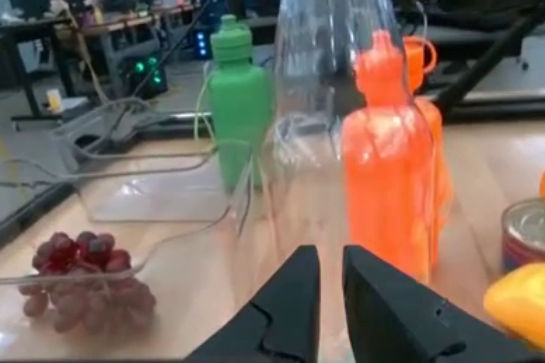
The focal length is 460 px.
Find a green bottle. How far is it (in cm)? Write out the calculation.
Position in the image: (240, 84)
Edge pixels: (229, 16), (250, 163)
Apparent span = sqrt((250 - 229)^2 + (163 - 16)^2) = 148 px
Real span ≈ 16.5 cm
Distance from the camera = focal length * real span / apparent span = 460 * 16.5 / 148 = 51.3 cm
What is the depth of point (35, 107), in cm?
429.4
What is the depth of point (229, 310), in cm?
35.6
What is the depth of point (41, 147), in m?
3.67
